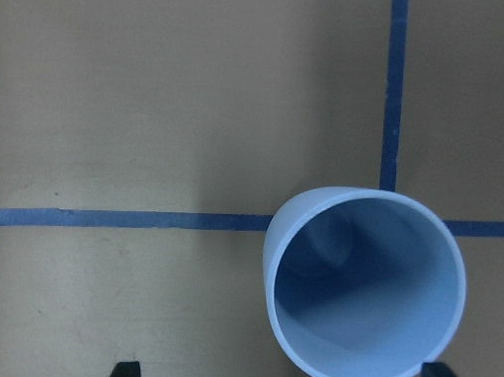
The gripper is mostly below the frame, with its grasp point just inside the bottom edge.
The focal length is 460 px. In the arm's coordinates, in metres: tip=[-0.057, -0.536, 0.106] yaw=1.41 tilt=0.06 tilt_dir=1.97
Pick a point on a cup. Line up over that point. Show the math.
Cup: at (365, 270)
Where the gripper would land: (253, 286)
Gap right in the image ~ 0.064 m
Gap up in the image ~ 0.012 m
Image right, in the arm's axes = (cos(yaw), sin(yaw)) = (cos(1.41), sin(1.41)) = (0.160, 0.987)
Image up, in the arm's axes = (-sin(yaw), cos(yaw)) = (-0.987, 0.160)
Move = gap right * image right + gap up * image up = 0.064 * (0.160, 0.987) + 0.012 * (-0.987, 0.160) = (-0.002, 0.065) m
Target = tip + move = (-0.057, -0.536) + (-0.002, 0.065) = (-0.059, -0.471) m
Length of the move = sqrt((-0.002)**2 + 0.065**2) = 0.065 m
Lined up already (within 0.02 m)? 0.065 >= 0.02, so no
